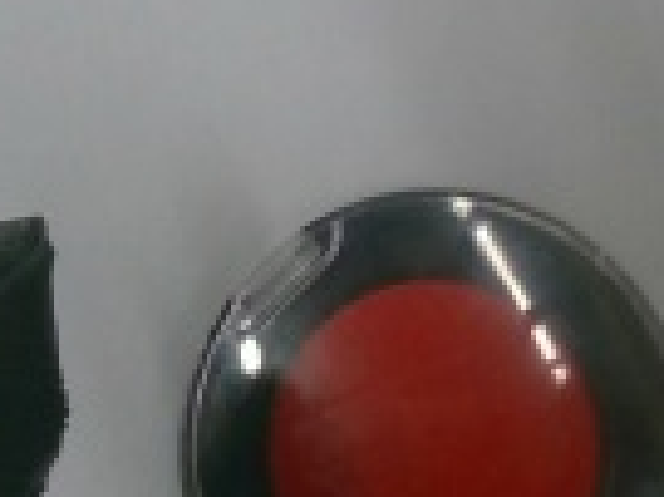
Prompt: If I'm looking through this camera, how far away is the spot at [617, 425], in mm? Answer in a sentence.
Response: The camera is separated from the spot at [617, 425] by 129mm.

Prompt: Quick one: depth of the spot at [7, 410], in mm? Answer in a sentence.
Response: The spot at [7, 410] sits 85mm from the camera.

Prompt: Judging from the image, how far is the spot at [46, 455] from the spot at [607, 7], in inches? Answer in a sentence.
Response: As the crow flies, the spot at [46, 455] to the spot at [607, 7] is 3.9in.

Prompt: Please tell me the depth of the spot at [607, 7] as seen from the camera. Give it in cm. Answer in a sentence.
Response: Looking through the camera, the spot at [607, 7] is about 14.9cm away.

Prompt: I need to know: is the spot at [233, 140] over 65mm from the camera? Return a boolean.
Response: true

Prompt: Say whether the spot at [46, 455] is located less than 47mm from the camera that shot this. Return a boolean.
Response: false

